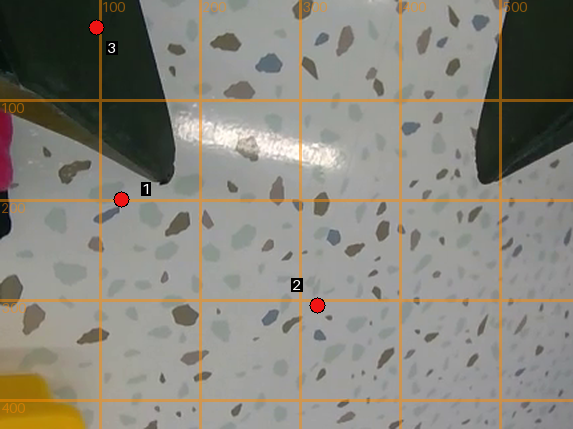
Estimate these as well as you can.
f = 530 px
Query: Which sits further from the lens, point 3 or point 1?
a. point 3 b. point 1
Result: b
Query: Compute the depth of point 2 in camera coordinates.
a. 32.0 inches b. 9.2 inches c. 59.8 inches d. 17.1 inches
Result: d
